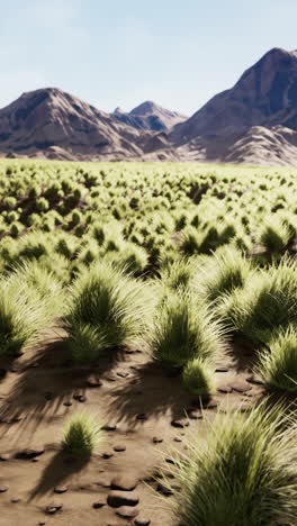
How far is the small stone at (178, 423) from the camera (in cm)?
336.1
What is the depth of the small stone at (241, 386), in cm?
394.3
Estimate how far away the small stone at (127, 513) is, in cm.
249.1
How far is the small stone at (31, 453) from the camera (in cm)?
302.7
